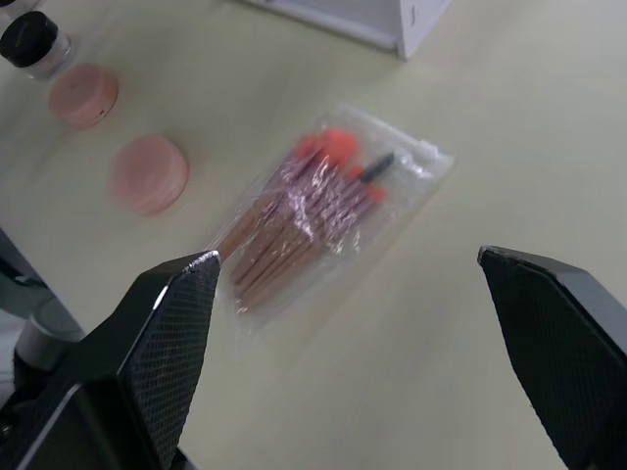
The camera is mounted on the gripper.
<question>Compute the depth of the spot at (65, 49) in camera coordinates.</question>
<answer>13.4 inches</answer>
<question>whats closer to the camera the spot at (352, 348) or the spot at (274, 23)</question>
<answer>the spot at (352, 348)</answer>
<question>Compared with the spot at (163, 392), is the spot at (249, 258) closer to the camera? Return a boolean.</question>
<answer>false</answer>
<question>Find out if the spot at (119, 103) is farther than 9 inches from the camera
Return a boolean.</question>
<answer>true</answer>
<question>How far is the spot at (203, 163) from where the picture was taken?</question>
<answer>10.0 inches</answer>
